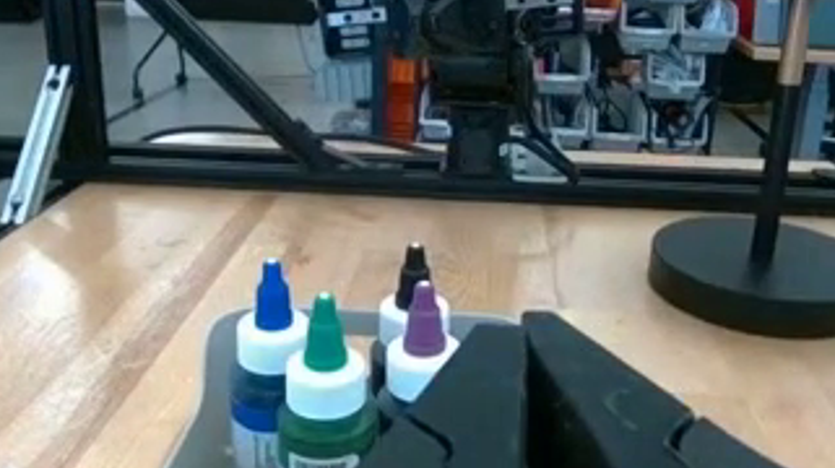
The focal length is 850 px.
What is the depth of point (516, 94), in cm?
72.9
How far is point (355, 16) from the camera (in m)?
0.59
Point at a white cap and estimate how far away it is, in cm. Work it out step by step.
Location: (321, 391)
Endpoints: (287, 384), (365, 384)
Size in the image = 365 − 287 = 78 px
Physical size ≈ 2.7 cm
Distance = focal length × physical size ÷ size in the image = 850 × 2.7 ÷ 78 = 29.4 cm
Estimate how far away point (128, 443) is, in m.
0.40
